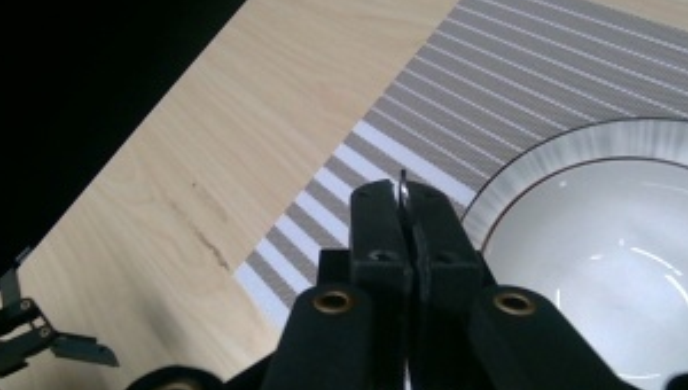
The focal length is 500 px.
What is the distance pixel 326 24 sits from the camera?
43.1cm

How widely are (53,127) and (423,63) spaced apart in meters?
0.450

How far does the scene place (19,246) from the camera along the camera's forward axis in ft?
1.946

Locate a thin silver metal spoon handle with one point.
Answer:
(404, 189)

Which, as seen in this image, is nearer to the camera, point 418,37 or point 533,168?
point 533,168

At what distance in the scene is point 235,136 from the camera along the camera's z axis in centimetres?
42.6

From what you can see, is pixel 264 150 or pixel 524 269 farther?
pixel 264 150

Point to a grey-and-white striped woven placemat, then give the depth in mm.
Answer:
(549,58), 325 mm

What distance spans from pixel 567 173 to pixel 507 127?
0.359 feet

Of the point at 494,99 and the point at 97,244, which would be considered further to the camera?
the point at 97,244

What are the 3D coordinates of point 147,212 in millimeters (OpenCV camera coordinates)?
(-172, 15, 439)

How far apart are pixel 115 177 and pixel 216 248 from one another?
160 millimetres

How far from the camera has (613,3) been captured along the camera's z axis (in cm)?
32.1

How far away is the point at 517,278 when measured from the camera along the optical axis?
0.226 metres

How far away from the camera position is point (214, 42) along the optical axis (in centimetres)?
49.0

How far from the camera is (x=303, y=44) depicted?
43.4cm

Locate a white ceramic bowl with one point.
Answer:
(647, 258)

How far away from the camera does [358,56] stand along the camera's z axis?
0.400 meters

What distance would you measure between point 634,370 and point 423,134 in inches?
7.38

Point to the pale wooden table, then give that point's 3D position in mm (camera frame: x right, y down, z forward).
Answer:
(251, 127), at (-79, -58, 422)

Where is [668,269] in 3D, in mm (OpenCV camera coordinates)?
(149, 34, 229)
